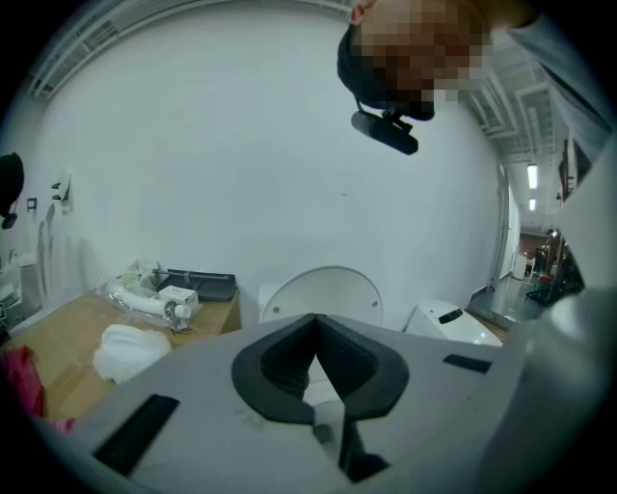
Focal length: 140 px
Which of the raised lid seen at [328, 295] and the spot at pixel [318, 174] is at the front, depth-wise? The raised lid seen at [328, 295].
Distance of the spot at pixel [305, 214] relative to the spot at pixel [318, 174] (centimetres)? 16.0 cm.
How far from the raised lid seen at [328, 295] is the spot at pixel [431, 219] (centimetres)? 76.7 cm.
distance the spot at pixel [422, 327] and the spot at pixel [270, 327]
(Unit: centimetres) 94.5 cm.
